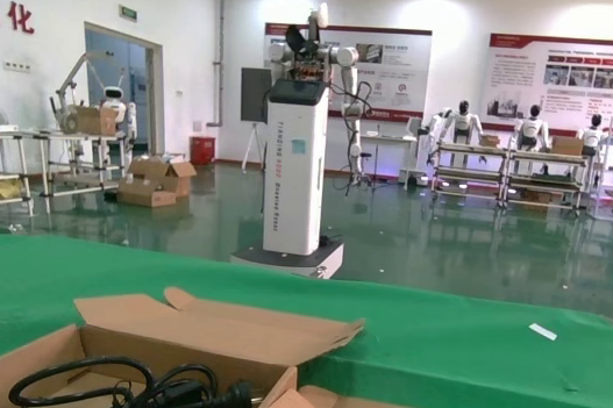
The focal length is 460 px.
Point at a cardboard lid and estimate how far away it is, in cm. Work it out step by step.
Location: (263, 336)
Edges: (79, 310), (339, 346)
Size in the image = √((339 − 79)² + (346 − 310)²) = 262 px
Physical size ≈ 30.4 cm
Depth = focal length × physical size / size in the image = 460 × 30.4 / 262 = 53.4 cm
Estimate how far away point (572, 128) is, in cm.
605.1
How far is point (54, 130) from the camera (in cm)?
472.7
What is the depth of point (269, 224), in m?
2.601
